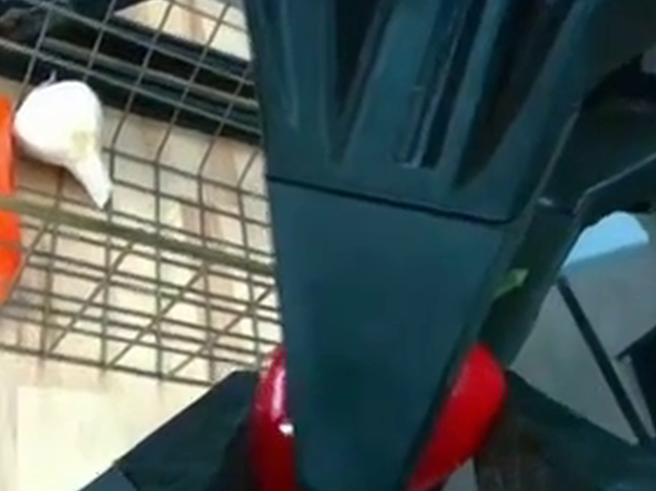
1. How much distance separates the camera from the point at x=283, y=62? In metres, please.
Roughly 0.093 m.
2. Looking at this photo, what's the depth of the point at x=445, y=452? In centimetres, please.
It's 9.3 cm away.
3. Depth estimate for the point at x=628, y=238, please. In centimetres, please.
The depth is 82.0 cm.
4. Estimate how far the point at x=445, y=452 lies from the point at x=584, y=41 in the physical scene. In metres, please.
They're about 0.050 m apart.
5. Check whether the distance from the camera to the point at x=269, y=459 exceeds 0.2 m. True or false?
false
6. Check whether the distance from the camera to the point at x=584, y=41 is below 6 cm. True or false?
false
